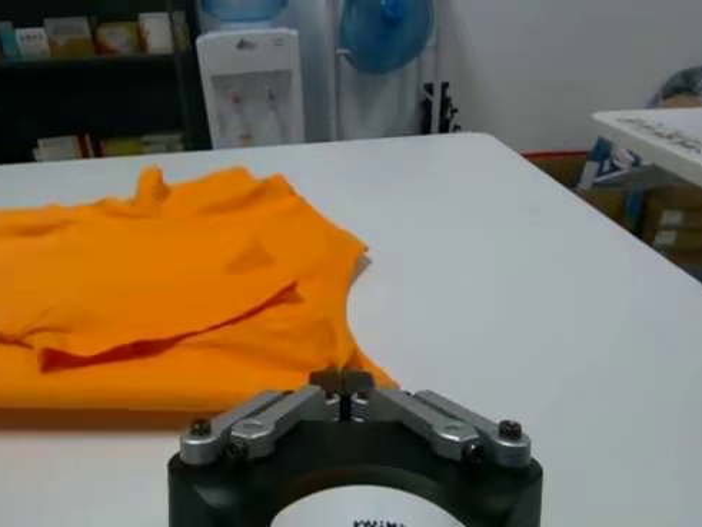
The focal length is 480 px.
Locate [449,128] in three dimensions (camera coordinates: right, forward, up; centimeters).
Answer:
(36.2, 179.2, 50.1)

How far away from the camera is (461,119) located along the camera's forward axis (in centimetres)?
191.4

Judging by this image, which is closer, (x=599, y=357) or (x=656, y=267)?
(x=599, y=357)

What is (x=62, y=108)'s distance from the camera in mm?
1687

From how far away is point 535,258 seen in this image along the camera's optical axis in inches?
14.19

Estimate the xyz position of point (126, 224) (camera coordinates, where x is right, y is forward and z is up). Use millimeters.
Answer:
(-203, 414, 35)

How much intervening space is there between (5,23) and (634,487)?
2.08 meters

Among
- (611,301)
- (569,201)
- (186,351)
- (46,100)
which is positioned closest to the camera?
(186,351)

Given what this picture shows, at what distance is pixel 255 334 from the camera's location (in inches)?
10.66

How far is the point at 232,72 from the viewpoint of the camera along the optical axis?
1.36 m

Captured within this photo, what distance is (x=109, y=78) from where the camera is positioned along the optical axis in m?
1.66

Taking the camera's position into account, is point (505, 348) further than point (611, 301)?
No

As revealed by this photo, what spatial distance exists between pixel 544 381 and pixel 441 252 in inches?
5.64

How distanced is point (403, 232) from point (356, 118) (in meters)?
1.55

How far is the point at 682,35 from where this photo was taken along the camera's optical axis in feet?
6.12

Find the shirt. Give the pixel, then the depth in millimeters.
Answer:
(99, 271), 342 millimeters

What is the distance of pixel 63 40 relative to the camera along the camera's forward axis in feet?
4.95

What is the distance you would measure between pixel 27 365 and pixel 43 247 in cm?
16.7
